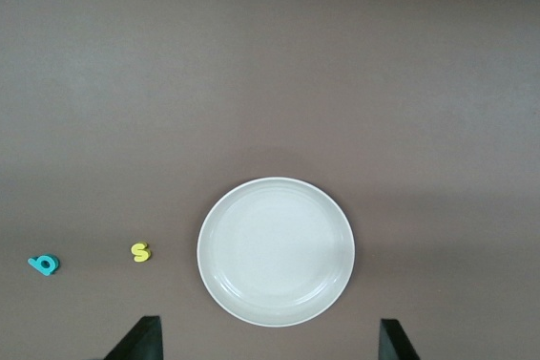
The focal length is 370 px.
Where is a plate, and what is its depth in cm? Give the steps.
Pixel: (275, 252)
Endpoints: (197, 252), (354, 252)
Apparent size = 354 - 197 = 157 px
Actual size ≈ 19.7 cm
Distance = focal length · actual size / apparent size = 370 · 19.7 / 157 = 46.4 cm
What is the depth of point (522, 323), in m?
0.520
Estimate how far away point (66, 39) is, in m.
0.434
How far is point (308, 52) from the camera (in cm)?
44.8
